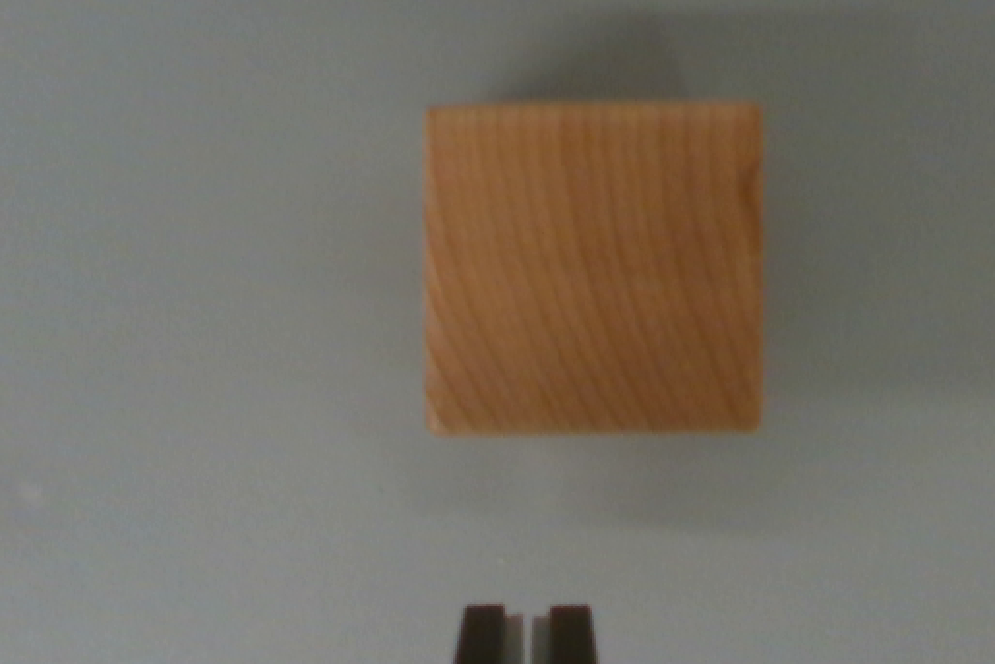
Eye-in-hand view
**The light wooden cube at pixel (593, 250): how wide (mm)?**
44 millimetres.

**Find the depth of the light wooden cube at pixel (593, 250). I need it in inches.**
6.1 inches.

